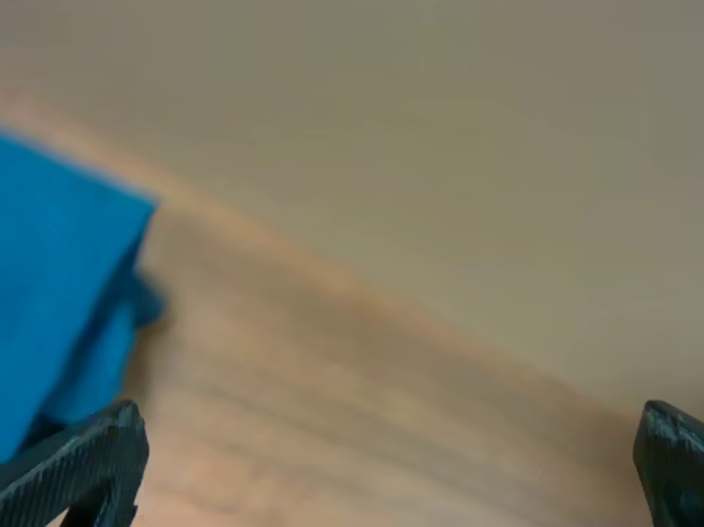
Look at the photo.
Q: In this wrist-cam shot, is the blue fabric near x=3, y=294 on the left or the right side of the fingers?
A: Left, judging by the image.
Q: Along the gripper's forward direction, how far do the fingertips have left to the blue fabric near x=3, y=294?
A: Roughly 22.8 cm ahead of the tips.
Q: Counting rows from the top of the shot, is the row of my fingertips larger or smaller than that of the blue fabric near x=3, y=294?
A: The row number is larger for the fingertips.
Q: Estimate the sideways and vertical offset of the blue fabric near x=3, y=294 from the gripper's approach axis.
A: Shift 27.2 cm left and 11.2 cm down.
